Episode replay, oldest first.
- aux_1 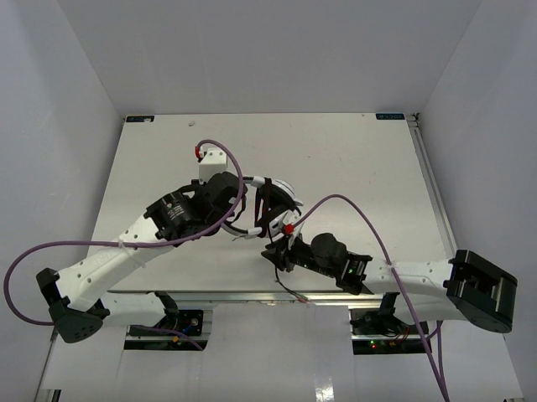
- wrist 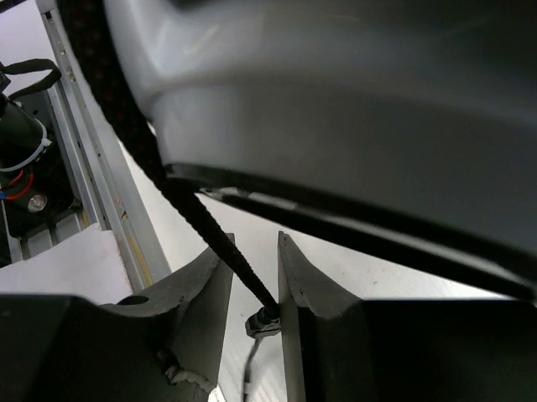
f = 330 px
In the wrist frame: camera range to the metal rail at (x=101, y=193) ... 13.0 inches
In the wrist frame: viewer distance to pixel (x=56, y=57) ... 17.6 inches
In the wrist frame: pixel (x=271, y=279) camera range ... 10.2 inches
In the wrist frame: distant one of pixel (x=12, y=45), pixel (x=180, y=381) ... pixel (x=12, y=45)
